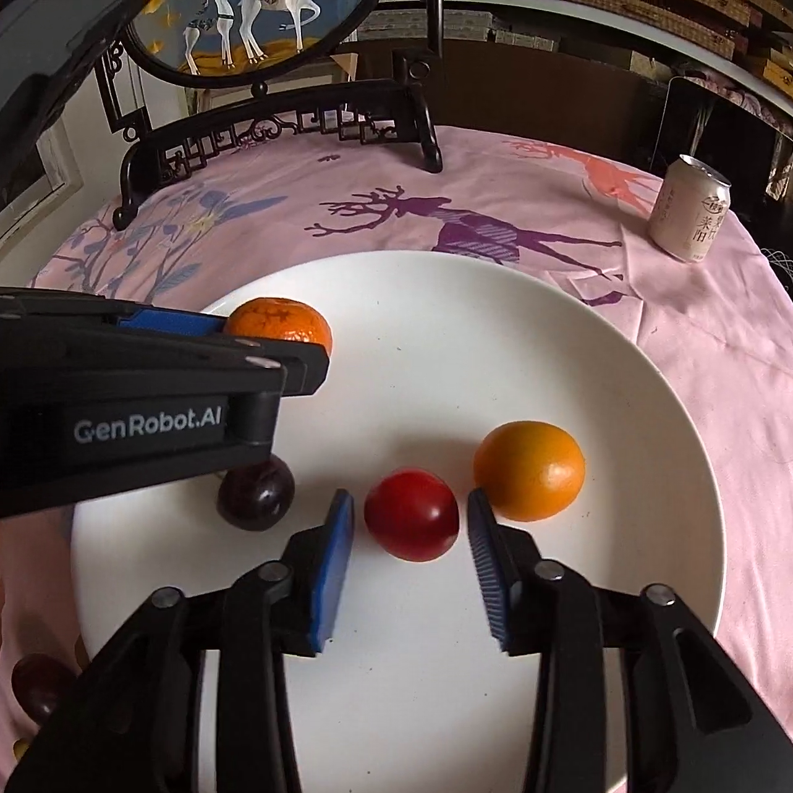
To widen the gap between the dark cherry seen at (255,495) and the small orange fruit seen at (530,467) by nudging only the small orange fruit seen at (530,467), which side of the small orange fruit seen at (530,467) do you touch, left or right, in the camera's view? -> left
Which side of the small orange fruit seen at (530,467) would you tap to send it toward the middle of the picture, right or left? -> right
